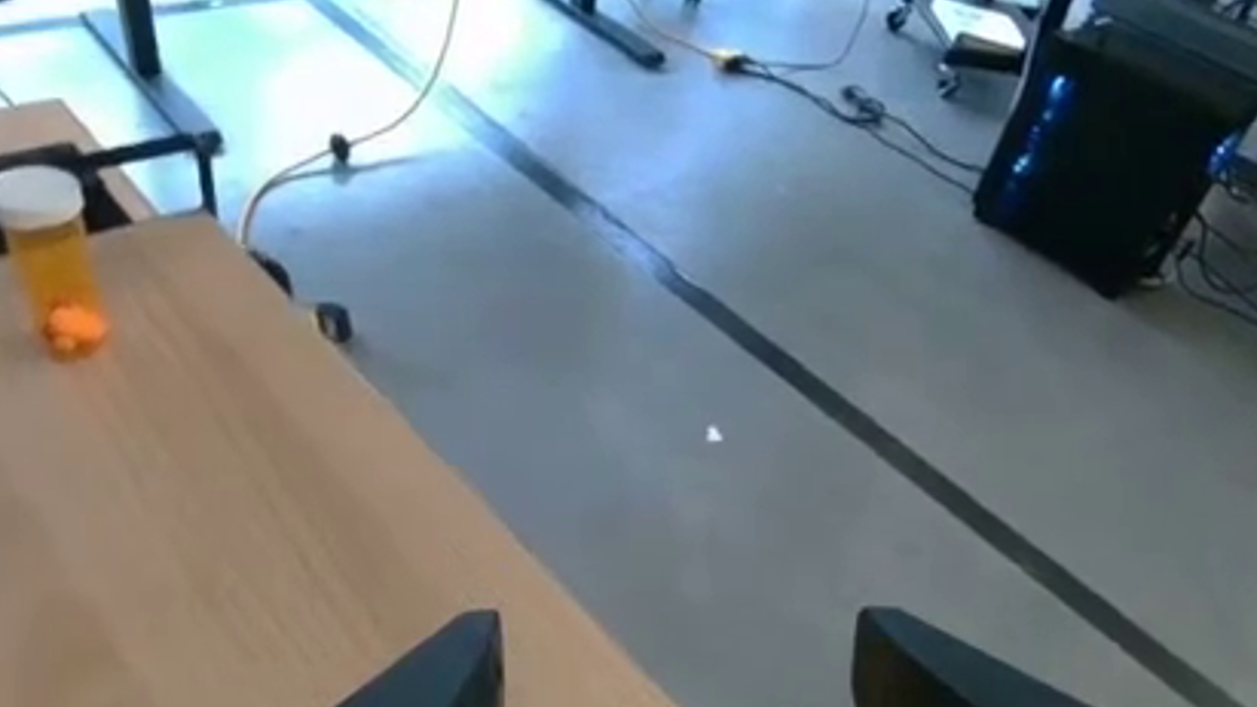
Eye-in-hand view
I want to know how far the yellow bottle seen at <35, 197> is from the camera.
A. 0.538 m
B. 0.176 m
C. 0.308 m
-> C
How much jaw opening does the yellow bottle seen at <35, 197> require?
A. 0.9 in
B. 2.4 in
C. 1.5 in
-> A
